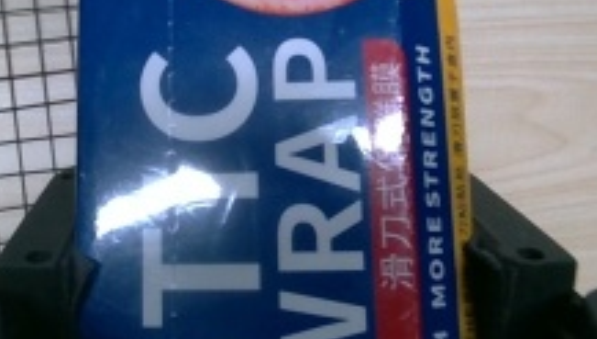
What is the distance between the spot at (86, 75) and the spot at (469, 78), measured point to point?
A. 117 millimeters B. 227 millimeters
B. 227 millimeters
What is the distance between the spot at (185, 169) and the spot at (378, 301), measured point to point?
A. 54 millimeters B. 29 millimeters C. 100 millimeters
B. 29 millimeters
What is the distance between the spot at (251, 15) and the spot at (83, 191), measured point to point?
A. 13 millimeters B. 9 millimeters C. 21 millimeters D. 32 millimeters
D. 32 millimeters
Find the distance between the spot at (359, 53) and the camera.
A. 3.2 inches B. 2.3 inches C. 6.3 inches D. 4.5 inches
A. 3.2 inches
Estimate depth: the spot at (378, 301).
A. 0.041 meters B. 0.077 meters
B. 0.077 meters
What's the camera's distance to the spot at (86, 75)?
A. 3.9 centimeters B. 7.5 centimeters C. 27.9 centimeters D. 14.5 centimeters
B. 7.5 centimeters
